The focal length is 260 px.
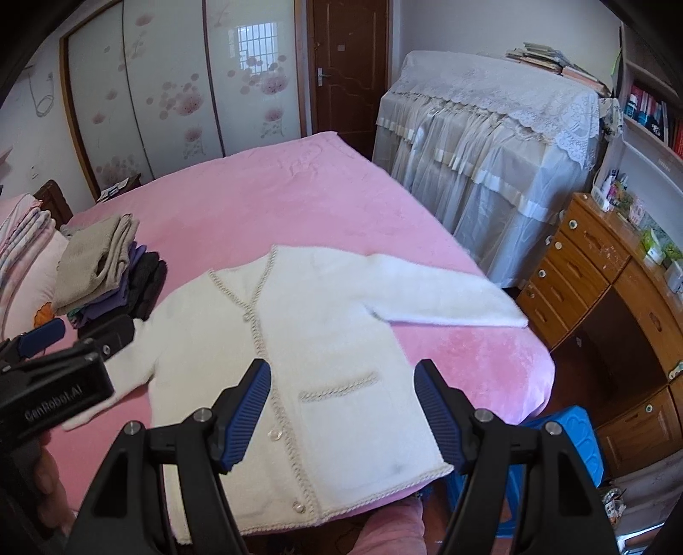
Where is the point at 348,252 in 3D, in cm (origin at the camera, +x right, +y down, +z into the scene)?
(1.4, -10.8, 67.3)

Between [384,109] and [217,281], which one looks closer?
[217,281]

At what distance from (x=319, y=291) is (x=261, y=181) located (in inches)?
27.85

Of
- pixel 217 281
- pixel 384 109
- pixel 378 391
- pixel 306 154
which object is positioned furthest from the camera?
pixel 384 109

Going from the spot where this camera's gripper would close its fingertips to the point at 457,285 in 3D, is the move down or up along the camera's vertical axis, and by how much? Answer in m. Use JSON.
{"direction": "up", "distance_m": 0.057}

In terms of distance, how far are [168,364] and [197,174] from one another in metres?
1.173

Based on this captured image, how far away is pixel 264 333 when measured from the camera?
0.525m

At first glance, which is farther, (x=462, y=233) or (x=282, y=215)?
(x=462, y=233)

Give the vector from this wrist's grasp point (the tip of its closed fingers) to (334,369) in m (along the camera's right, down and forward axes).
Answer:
(-0.016, 0.102, 0.341)

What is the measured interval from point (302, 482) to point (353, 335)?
297 millimetres

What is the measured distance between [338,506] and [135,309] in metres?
0.642

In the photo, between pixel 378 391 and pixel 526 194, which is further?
pixel 526 194

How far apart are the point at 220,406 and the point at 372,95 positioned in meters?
3.283

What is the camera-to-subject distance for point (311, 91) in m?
2.149

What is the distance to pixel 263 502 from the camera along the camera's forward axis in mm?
312

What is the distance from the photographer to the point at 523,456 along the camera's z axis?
0.207 feet

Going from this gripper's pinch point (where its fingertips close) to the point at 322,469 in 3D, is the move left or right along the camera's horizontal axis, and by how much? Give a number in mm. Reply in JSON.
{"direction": "left", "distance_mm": 34}

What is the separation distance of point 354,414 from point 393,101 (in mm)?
1964

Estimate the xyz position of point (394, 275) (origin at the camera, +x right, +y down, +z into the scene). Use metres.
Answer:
(0.123, -0.045, 0.616)

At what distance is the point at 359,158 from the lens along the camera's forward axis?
1110mm

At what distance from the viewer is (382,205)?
82.8 centimetres

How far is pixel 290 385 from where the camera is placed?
1.470 ft

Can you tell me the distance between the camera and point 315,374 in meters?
0.464

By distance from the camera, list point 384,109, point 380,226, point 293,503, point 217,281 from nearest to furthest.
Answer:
point 293,503 < point 217,281 < point 380,226 < point 384,109

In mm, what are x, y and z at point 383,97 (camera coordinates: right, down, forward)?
(321, -1542, 1604)

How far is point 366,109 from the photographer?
2486 mm

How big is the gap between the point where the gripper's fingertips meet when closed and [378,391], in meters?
0.345
